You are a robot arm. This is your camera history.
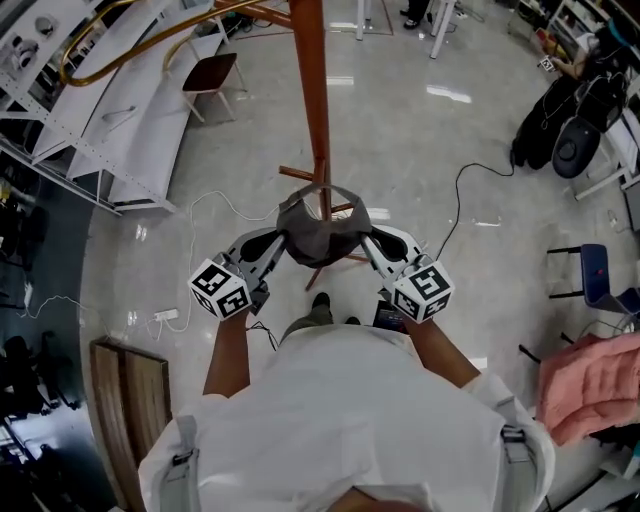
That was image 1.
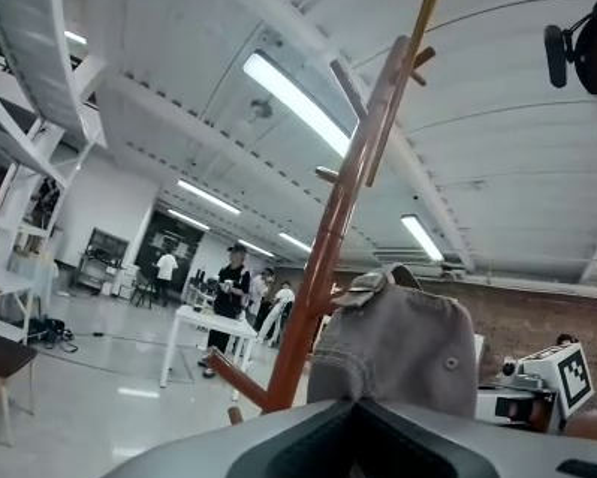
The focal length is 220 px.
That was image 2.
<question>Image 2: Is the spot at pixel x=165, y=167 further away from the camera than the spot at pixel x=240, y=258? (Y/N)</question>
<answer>Y</answer>
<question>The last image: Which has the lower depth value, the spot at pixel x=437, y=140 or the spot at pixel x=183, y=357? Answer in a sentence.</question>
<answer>It's the spot at pixel x=437, y=140.</answer>
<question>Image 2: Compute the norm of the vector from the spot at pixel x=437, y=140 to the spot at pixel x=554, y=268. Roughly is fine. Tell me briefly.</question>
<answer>304 cm or so.</answer>
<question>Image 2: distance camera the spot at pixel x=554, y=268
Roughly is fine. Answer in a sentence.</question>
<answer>I'd say 214 cm.</answer>
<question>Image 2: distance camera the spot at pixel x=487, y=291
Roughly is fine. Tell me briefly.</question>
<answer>About 290 cm.</answer>
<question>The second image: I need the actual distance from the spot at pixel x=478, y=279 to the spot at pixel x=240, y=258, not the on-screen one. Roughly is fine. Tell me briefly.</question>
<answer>Estimated: 371 cm.</answer>
